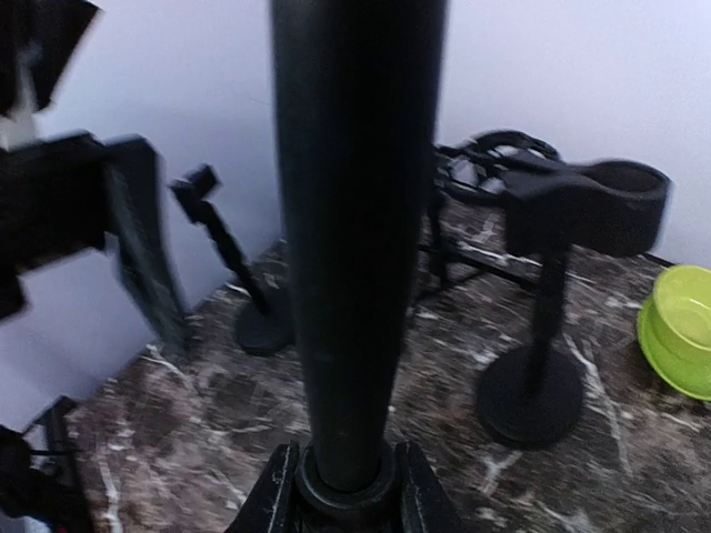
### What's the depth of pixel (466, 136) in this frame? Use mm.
roughly 548 millimeters

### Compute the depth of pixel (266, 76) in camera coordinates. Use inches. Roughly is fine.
roughly 22 inches

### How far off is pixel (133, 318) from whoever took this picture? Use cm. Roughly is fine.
roughly 55 centimeters

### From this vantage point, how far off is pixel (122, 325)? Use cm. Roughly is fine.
roughly 54 centimeters

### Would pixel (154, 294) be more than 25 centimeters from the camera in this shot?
no

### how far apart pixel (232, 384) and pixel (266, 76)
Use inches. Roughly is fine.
roughly 19 inches

